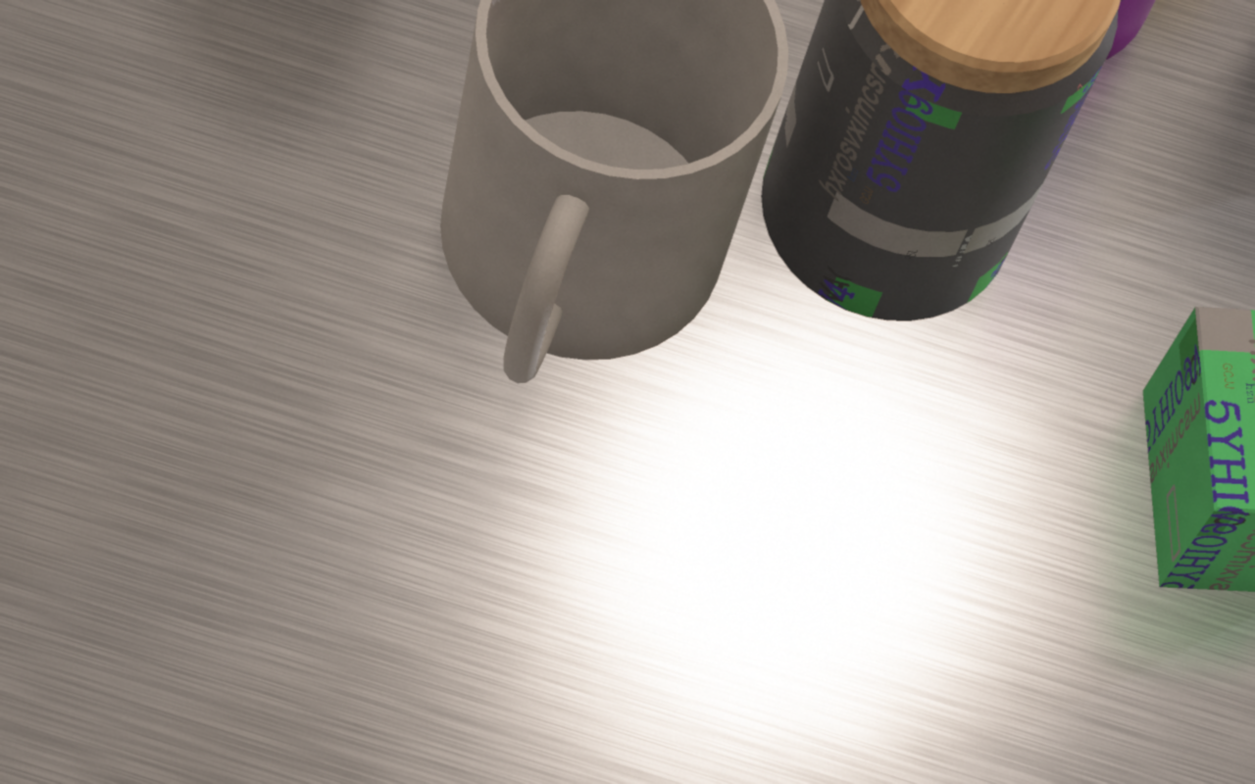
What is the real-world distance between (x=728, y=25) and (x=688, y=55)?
0.031 meters

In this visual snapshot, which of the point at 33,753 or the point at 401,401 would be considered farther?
the point at 401,401

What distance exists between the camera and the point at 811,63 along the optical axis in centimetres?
97.5

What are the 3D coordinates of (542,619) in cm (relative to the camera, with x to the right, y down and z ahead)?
(-2.5, 6.7, 98.3)

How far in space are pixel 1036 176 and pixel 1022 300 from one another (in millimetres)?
82

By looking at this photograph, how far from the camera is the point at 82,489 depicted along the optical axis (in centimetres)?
98.1

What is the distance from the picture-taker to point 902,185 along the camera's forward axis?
966mm

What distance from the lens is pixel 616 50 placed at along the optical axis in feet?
3.360

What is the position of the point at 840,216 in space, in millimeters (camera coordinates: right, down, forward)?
(64, -52, 995)

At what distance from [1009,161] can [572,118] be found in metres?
0.164

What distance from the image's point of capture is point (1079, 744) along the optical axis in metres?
0.989

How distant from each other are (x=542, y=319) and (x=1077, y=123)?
0.774ft

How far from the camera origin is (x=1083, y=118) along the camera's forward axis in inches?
42.79

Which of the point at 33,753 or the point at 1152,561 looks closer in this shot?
the point at 33,753

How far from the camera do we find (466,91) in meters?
0.962

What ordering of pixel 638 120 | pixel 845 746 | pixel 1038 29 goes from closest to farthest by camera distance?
pixel 1038 29
pixel 845 746
pixel 638 120

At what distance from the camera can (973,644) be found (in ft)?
3.275
